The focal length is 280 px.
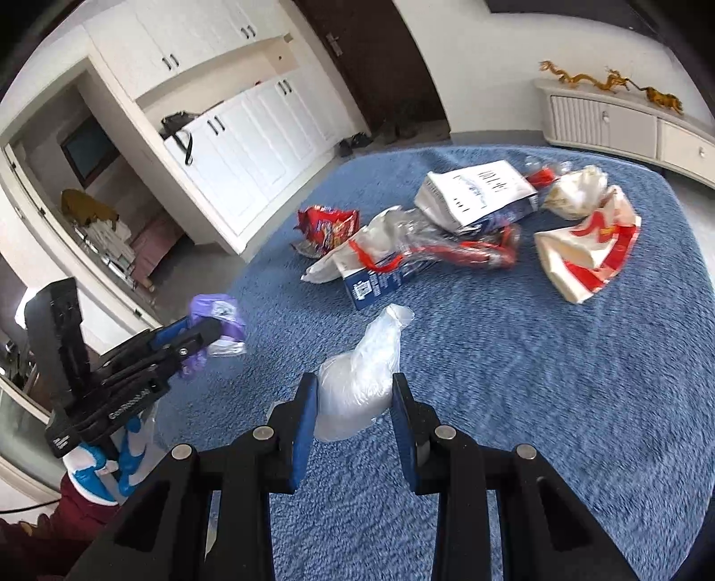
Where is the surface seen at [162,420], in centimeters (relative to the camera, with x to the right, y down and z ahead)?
(-25.3, 14.5, 27.8)

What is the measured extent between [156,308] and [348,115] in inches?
94.50

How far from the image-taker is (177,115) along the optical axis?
3.811 feet

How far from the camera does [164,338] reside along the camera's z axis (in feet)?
0.635

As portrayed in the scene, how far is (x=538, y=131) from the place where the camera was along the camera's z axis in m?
1.011

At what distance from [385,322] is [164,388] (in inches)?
5.46

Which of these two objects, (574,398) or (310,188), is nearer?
(574,398)

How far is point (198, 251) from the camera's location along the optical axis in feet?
7.299

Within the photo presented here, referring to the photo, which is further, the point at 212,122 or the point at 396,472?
the point at 212,122

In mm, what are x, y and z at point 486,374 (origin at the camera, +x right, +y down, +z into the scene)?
(89, 42, 165)

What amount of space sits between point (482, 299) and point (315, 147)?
2.261 meters

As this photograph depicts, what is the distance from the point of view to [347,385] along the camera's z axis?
4.41 inches

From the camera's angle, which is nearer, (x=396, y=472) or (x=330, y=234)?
(x=396, y=472)

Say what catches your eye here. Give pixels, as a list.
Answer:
- clear white plastic bag [362,379]
- red-and-white paper bag [590,250]

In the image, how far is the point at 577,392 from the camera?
0.409 ft

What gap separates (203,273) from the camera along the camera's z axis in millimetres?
1810

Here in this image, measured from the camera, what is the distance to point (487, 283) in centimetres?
20.6

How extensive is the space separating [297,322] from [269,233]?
1.585 m
